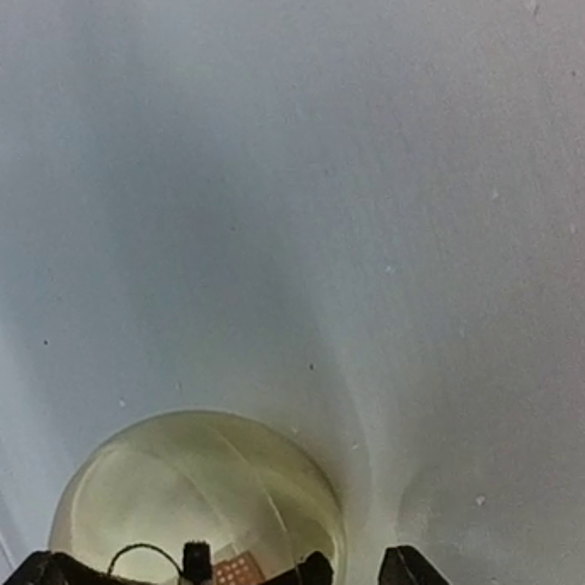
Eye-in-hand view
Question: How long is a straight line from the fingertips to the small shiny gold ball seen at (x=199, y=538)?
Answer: 1.3cm

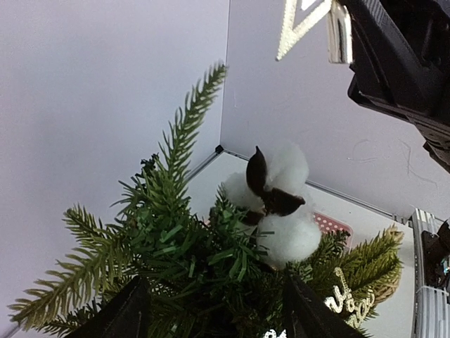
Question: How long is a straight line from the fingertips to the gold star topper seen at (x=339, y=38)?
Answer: 11.3cm

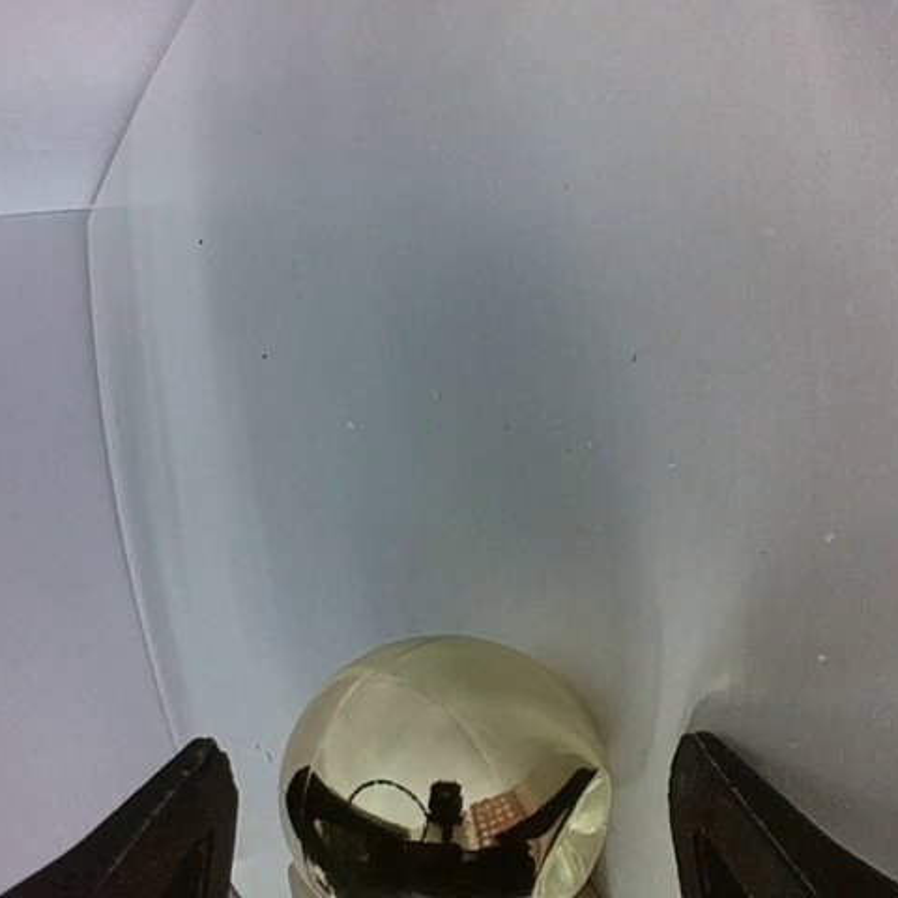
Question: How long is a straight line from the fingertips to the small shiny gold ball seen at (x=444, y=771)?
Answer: 1.1cm

